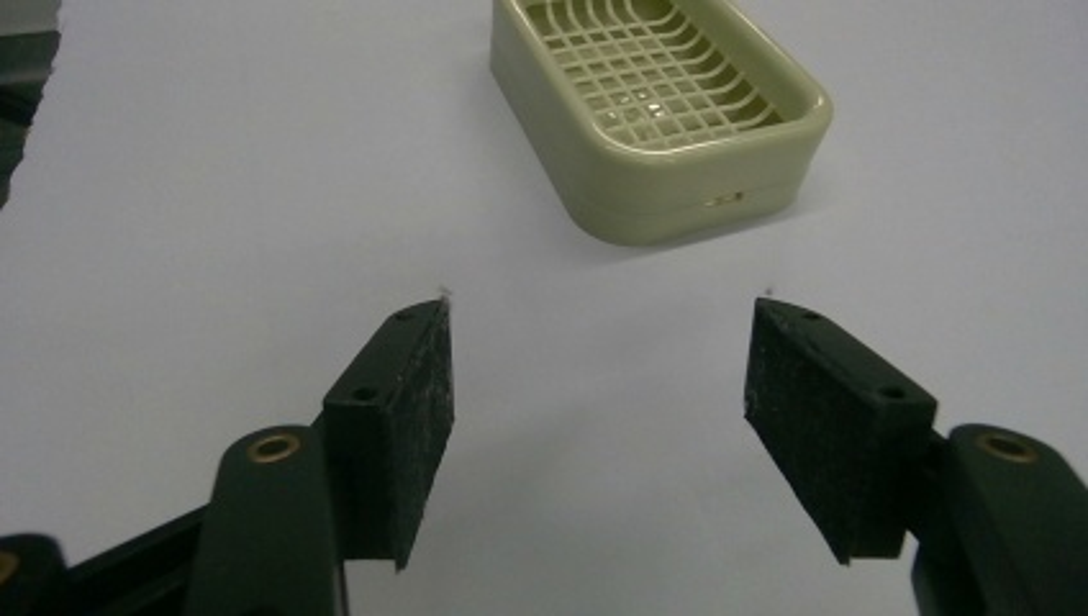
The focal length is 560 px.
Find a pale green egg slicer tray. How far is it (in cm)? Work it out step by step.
Pixel: (673, 114)
Opposite edges: (522, 121), (827, 121)
Size in the image = 827 - 522 = 305 px
Physical size ≈ 9.9 cm
Distance from the camera = focal length · physical size / size in the image = 560 · 9.9 / 305 = 18.2 cm
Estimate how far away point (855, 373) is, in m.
0.07
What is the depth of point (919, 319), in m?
0.16
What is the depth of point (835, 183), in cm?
19.8
